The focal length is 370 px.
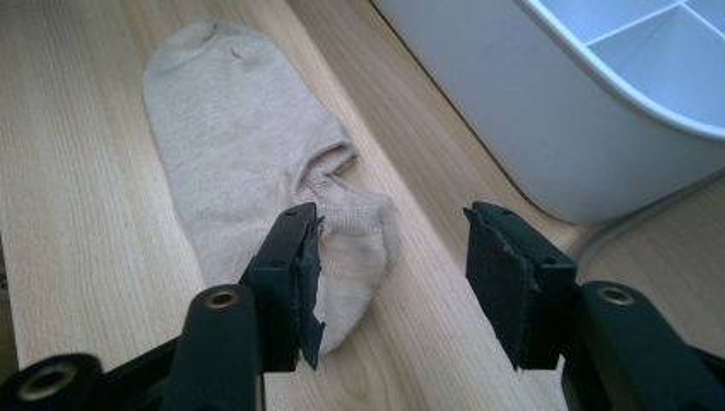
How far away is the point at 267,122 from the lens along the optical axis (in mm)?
192

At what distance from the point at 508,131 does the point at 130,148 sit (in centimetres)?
18.1

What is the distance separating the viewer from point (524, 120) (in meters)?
0.144

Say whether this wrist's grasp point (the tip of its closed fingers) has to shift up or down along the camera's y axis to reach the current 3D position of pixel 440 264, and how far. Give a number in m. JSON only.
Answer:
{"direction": "down", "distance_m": 0.019}

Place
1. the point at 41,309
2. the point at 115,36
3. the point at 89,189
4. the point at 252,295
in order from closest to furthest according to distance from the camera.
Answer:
the point at 252,295, the point at 41,309, the point at 89,189, the point at 115,36

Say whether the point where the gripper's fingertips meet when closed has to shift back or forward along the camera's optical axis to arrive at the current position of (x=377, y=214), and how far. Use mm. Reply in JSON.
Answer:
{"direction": "forward", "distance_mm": 46}

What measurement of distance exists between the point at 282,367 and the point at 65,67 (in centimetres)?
22.9

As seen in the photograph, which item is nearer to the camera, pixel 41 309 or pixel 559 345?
pixel 559 345

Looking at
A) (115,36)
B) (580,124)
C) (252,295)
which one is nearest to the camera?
(252,295)

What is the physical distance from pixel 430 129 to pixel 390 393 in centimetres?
12.4

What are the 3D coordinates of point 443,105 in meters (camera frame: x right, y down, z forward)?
(0.043, -0.053, 0.197)

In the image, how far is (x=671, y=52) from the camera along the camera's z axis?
0.509ft

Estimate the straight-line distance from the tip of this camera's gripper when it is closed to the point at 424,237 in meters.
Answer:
0.059

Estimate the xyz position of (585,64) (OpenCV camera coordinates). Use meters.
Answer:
(0.064, -0.040, 0.106)

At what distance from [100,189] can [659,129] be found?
0.722 ft

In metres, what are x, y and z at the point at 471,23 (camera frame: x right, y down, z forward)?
(0.043, -0.071, 0.145)

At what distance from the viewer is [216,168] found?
0.181m

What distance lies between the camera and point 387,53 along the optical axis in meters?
0.211

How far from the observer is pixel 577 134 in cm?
12.3

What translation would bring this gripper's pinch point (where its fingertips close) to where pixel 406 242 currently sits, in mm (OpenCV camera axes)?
(11, 10, 55)

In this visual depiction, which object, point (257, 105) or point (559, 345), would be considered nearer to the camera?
point (559, 345)

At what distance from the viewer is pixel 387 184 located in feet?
0.586

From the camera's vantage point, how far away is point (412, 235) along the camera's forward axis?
168 mm

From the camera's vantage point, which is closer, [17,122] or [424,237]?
[424,237]

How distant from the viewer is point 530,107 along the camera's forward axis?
137 mm

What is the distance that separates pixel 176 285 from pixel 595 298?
154 mm

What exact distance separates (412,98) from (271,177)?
0.281 ft
